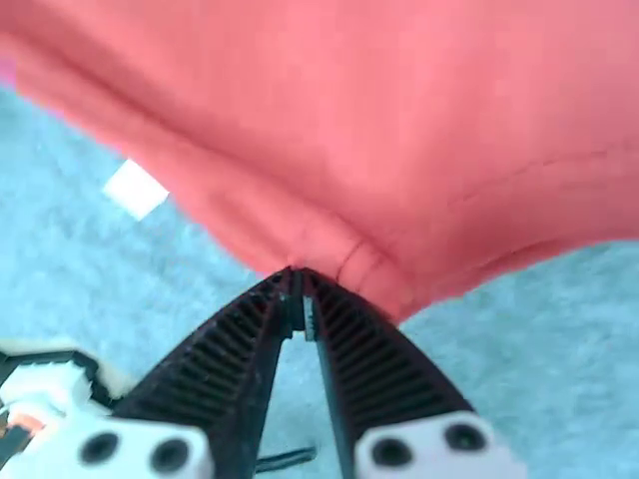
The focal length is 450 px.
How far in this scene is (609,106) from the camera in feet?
0.359

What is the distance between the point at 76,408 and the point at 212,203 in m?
0.184

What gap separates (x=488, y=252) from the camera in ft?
0.441

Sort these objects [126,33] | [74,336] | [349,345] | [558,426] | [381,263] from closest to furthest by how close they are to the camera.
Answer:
1. [349,345]
2. [126,33]
3. [381,263]
4. [558,426]
5. [74,336]

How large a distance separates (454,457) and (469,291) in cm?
9.5

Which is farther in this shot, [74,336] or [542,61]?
[74,336]

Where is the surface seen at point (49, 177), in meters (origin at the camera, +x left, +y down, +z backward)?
(0.099, -0.021, -0.170)

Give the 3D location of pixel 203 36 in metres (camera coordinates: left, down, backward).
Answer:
(0.029, -0.052, -0.120)

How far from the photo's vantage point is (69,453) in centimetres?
7.3

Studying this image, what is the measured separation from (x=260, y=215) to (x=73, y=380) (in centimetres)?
18.2

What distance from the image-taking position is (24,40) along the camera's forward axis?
0.418 feet

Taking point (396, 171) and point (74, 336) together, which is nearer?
point (396, 171)

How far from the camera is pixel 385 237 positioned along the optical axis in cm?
14.2

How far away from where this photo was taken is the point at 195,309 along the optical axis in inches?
7.93

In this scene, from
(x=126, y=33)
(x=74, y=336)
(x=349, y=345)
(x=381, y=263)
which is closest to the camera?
(x=349, y=345)

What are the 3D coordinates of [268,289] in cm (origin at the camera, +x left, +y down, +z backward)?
(1.3, 1.6, -12.7)

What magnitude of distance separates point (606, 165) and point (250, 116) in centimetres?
9.5

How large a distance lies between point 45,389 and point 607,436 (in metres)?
0.281

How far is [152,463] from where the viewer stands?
72 millimetres

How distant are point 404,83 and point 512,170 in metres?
0.038

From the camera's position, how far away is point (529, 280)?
15.1 centimetres

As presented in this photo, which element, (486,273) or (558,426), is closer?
(486,273)

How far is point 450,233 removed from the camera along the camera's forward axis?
136 mm
